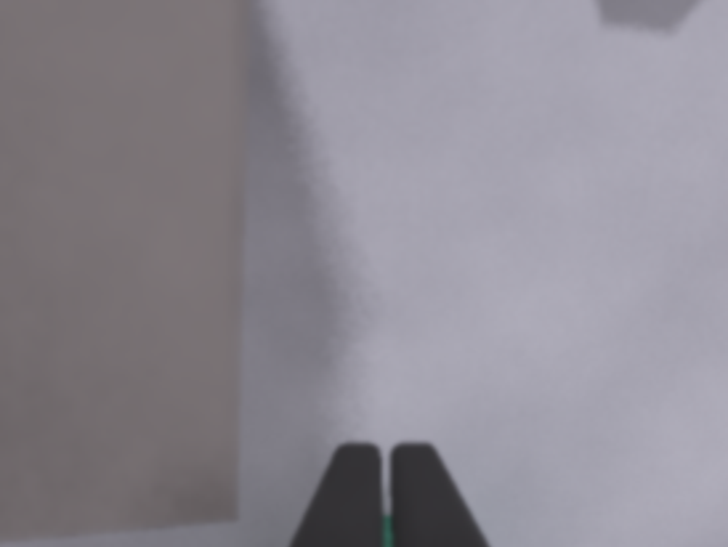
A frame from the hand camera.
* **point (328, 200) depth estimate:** 5.2 inches.
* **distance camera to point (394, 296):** 5.6 inches.
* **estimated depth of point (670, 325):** 6.1 inches.
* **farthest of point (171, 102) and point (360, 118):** Point (360, 118).
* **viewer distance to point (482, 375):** 6.0 inches.
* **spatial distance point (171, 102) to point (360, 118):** 2.7 inches.
